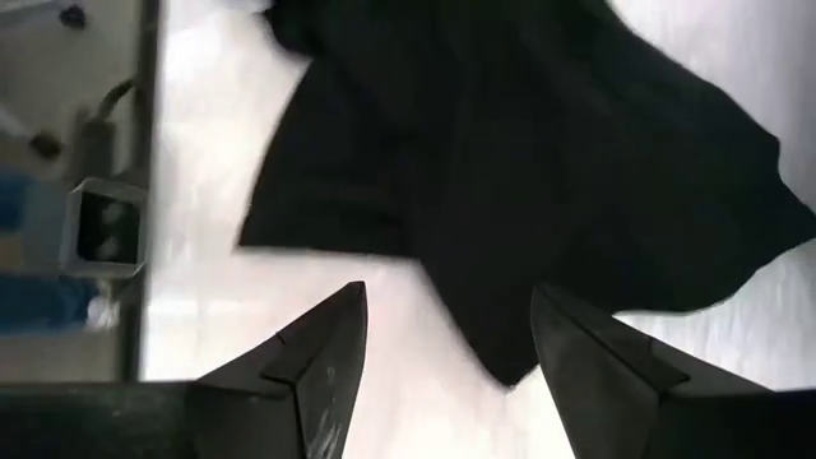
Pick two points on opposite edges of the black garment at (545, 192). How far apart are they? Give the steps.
Physical size ≈ 27.4 cm
Endpoints: (255, 192), (789, 192)
Apparent size = 789 - 255 = 534 px
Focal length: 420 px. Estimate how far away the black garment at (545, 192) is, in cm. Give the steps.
Distance from the camera = focal length × physical size / apparent size = 420 × 27.4 / 534 = 21.6 cm
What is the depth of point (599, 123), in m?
0.220
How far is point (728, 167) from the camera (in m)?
0.211
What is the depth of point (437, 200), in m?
0.222
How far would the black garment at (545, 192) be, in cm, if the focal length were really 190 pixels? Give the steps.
Distance from the camera = focal length × physical size / apparent size = 190 × 27.4 / 534 = 9.7 cm
